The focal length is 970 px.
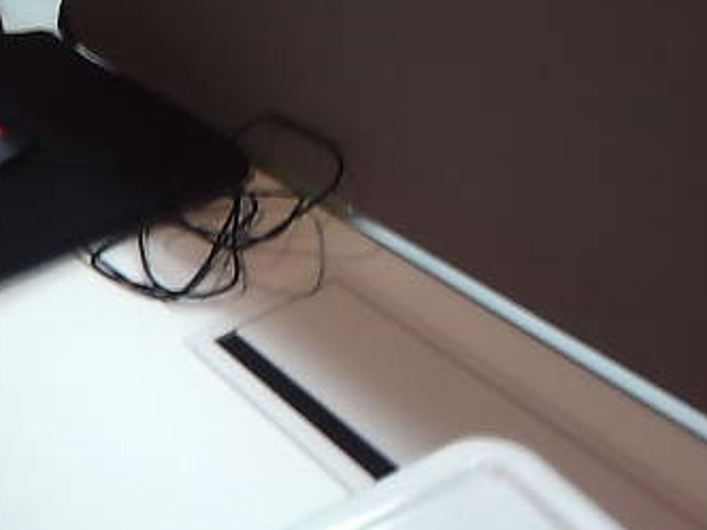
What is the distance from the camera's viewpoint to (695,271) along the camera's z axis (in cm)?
44.9

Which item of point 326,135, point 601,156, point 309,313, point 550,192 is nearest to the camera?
point 601,156

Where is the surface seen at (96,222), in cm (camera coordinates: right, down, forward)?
(-16.9, -2.8, 62.7)

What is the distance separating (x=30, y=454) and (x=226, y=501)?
107 millimetres

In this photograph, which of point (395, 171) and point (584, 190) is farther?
point (395, 171)

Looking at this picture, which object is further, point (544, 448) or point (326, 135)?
point (326, 135)

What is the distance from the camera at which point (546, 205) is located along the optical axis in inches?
19.82

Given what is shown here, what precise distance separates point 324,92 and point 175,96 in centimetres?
20.1

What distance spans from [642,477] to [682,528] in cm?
3.1

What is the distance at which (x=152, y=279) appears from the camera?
1.972 feet

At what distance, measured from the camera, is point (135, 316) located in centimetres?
57.4

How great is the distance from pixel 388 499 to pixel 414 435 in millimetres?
246

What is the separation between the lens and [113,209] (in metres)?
0.636

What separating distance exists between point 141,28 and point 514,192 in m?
0.384

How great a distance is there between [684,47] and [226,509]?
280mm

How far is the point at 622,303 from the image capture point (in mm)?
491

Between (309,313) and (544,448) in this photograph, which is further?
(309,313)

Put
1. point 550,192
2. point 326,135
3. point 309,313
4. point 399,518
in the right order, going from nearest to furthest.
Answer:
point 399,518 < point 550,192 < point 309,313 < point 326,135

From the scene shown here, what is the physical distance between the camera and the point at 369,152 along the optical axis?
1.958ft

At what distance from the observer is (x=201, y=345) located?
21.66 inches

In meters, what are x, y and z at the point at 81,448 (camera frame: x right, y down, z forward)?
(-0.138, 0.094, 0.481)

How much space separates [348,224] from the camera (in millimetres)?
662

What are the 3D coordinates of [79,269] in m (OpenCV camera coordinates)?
(-0.178, 0.003, 0.614)
